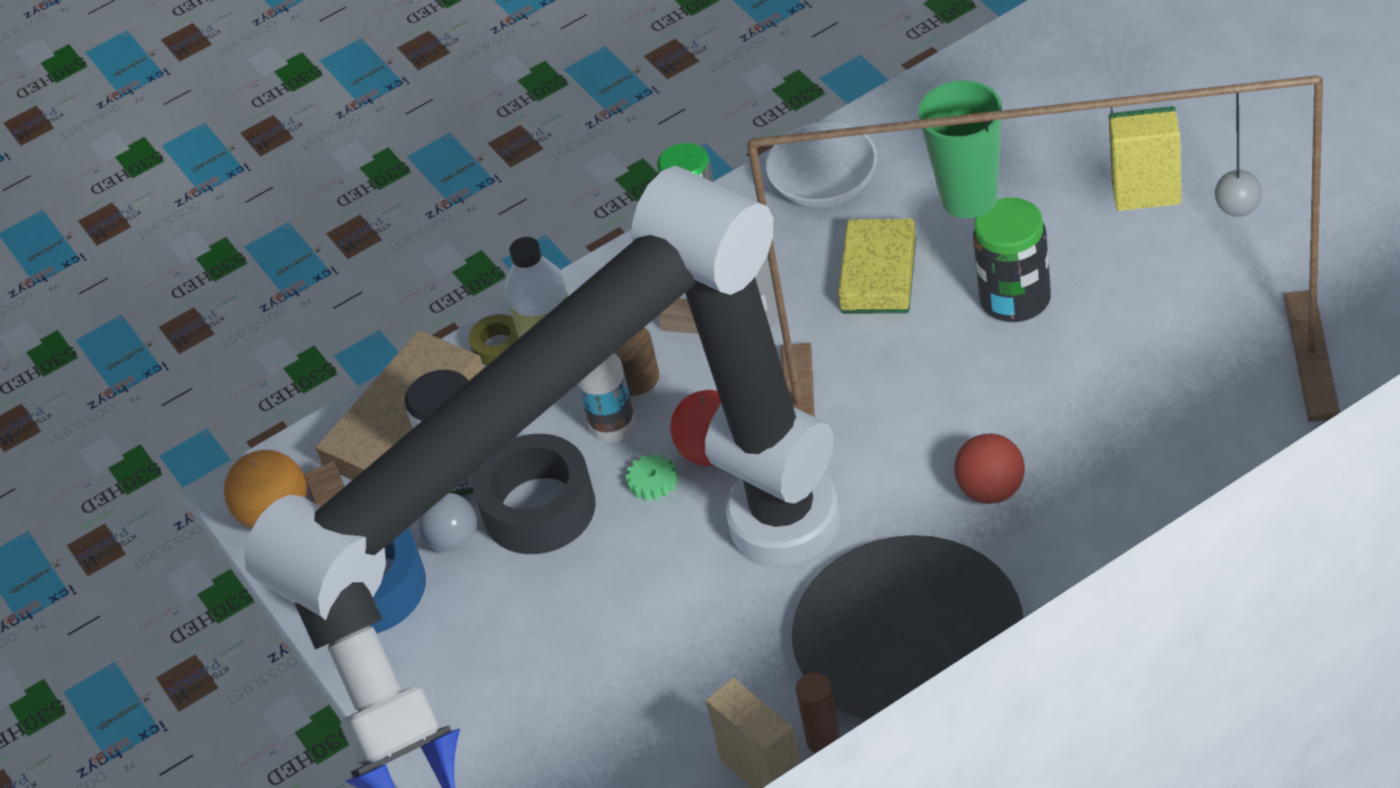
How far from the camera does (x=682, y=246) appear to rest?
2.371 metres

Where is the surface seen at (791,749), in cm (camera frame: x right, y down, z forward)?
(7.9, 30.9, 249.6)

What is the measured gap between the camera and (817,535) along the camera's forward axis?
8.828 feet

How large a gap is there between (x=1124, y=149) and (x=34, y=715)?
1.926 m

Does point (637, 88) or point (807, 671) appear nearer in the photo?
point (807, 671)

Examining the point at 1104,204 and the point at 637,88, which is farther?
the point at 637,88

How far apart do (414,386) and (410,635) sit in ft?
0.785

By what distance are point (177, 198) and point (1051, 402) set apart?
2031 mm

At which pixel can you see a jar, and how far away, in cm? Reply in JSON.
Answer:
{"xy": [1012, 261], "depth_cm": 279.3}

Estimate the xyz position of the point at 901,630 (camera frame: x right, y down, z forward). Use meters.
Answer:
(0.185, 0.217, 2.639)

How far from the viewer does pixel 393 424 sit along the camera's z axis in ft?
9.367

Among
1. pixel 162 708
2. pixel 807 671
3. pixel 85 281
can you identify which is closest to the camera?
pixel 807 671

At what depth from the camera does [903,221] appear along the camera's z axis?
293.9cm

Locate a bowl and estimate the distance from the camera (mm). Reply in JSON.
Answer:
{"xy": [822, 167], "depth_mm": 3042}

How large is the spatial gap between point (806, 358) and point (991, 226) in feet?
0.746

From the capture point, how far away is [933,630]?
8.641 ft

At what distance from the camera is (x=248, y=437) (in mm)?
4096

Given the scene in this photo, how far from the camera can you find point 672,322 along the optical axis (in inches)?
114.72

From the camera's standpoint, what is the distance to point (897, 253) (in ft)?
9.551
